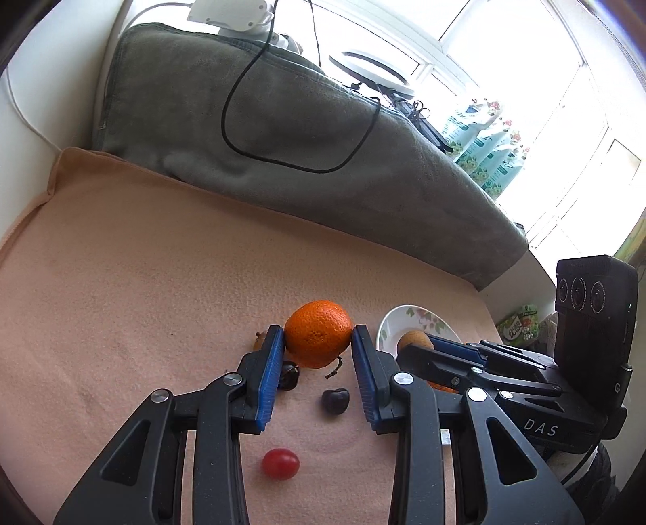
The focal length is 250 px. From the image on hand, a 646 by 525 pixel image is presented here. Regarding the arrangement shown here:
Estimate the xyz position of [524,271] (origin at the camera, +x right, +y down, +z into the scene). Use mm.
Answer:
(576, 13, 516)

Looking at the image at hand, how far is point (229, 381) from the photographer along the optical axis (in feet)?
0.25

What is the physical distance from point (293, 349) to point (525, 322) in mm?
919

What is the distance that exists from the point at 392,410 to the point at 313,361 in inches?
2.02

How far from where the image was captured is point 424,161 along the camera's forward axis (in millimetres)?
279

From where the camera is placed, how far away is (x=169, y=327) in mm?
169

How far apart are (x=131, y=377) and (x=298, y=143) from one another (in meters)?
0.28

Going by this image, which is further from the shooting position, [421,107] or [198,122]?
[421,107]

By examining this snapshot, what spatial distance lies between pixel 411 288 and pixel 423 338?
238 millimetres

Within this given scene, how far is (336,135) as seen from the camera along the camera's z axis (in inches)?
9.95

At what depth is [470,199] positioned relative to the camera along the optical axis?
0.33 meters

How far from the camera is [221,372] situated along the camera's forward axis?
16.9 cm

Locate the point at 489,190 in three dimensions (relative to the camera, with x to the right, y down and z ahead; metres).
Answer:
(0.461, -0.205, 0.528)

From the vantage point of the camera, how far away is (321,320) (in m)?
0.11

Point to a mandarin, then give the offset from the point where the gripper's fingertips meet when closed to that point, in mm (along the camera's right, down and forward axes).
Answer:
(317, 332), offset (0, -5, -20)

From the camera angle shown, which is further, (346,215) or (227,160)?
(346,215)

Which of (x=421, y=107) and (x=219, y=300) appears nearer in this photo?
(x=219, y=300)

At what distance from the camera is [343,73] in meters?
0.43
